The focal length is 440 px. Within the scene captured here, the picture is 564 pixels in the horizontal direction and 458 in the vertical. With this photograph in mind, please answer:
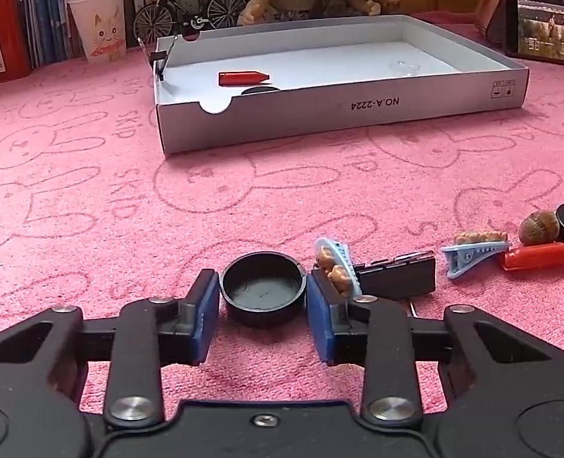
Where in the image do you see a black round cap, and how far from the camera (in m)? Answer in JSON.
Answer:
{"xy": [264, 287], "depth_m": 0.174}

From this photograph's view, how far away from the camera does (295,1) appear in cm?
51.7

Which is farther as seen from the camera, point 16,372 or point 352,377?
point 352,377

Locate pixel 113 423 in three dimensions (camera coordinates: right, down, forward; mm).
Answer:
(-25, 30, 59)

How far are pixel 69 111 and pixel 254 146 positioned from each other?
20.1cm

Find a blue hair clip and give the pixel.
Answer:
[334,259]

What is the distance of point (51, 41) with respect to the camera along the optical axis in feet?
1.708

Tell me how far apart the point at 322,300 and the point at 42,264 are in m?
0.152

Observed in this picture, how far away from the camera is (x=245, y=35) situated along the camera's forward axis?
1.516 feet

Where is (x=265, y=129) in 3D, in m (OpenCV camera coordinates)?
(-0.011, -0.066, 0.290)

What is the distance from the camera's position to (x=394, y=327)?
0.093m

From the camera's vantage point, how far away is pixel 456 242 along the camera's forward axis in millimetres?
189

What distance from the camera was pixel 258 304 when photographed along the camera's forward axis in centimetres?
17.0

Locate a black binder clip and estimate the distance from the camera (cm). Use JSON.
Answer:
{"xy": [399, 277], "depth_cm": 17.2}

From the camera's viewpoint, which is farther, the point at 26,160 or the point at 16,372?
the point at 26,160

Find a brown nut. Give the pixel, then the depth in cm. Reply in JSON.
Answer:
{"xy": [540, 227], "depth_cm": 18.8}

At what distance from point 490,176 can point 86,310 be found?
235 millimetres

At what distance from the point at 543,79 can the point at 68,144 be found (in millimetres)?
467

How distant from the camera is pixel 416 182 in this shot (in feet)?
0.819

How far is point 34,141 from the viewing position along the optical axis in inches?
12.63

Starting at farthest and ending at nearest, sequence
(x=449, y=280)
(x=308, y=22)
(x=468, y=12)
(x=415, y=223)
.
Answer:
(x=468, y=12) → (x=308, y=22) → (x=415, y=223) → (x=449, y=280)
